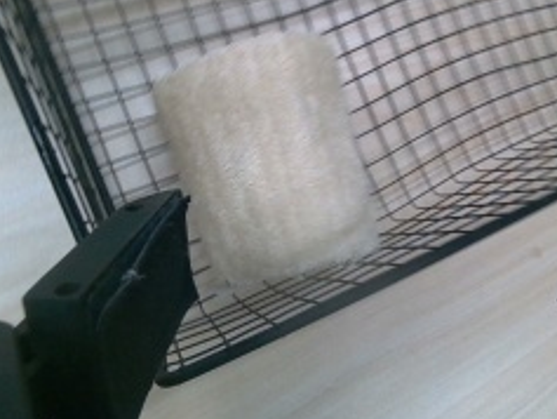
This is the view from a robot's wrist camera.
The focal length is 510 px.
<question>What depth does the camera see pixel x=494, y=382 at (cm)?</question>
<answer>24.1 cm</answer>
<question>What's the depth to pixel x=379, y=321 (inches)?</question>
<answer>9.0 in</answer>
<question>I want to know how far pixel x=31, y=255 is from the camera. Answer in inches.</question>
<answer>7.8 in</answer>
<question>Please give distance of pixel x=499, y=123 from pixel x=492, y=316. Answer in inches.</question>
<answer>3.9 in</answer>
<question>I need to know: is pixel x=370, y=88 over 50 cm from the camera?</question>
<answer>No</answer>
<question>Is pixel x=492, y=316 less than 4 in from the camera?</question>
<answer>No</answer>
